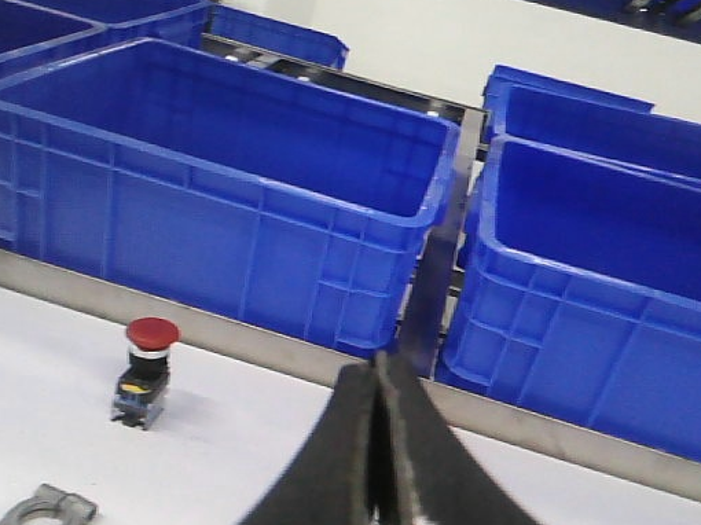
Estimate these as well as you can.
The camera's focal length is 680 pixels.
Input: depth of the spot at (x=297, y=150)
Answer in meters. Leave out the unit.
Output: 0.878
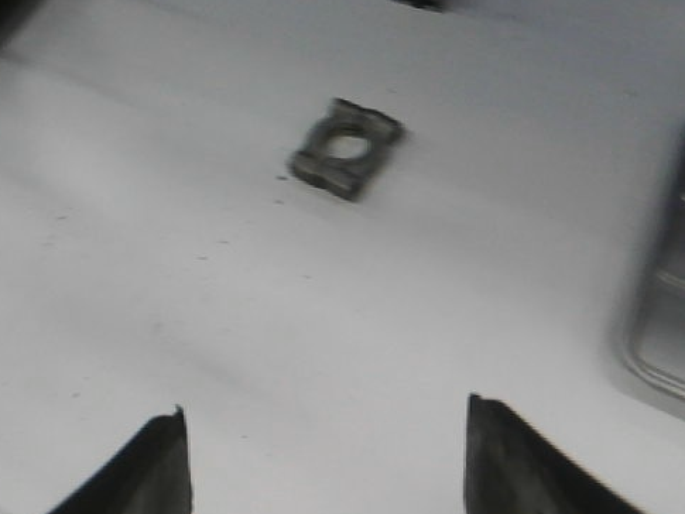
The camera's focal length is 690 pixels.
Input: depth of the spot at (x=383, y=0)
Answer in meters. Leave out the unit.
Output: 0.428
